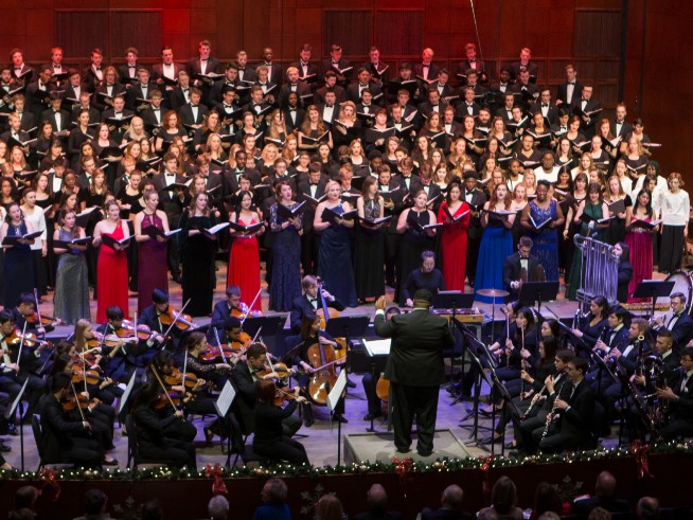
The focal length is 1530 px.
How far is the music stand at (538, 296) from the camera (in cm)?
1235.2
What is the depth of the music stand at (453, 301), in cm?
1214.1
